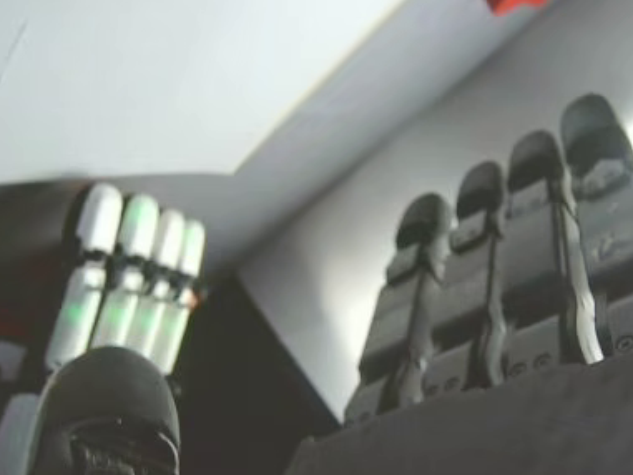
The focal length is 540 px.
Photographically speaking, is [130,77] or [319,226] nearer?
[130,77]

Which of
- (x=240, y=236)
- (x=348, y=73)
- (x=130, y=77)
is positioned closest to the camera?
(x=130, y=77)

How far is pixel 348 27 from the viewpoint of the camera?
27.7 cm

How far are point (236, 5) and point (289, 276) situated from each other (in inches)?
14.05

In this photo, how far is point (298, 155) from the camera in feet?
1.302

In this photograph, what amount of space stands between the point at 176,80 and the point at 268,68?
0.147ft

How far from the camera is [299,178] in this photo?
0.442 metres

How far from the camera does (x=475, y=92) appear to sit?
1.345 feet

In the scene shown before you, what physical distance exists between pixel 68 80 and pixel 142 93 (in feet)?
0.106

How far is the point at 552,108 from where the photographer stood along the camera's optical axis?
0.379 m

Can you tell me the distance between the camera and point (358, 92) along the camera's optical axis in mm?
350

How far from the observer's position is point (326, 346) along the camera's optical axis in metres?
0.551

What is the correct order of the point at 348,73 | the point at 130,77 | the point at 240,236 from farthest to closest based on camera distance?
the point at 240,236 > the point at 348,73 > the point at 130,77

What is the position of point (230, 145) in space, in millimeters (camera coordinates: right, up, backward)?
(-47, 51, -334)

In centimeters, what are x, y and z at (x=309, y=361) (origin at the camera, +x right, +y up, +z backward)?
(-0.8, -12.9, -57.1)

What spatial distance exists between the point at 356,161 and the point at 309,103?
0.459 feet

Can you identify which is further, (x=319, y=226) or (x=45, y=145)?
(x=319, y=226)

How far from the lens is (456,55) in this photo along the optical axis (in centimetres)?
37.1

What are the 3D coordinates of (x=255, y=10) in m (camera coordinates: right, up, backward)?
(-0.022, 0.088, -0.236)

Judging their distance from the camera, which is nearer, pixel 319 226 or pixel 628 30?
pixel 628 30

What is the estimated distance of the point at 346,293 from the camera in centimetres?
52.0

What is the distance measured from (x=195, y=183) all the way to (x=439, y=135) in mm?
190

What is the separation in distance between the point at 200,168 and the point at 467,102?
20.4 cm
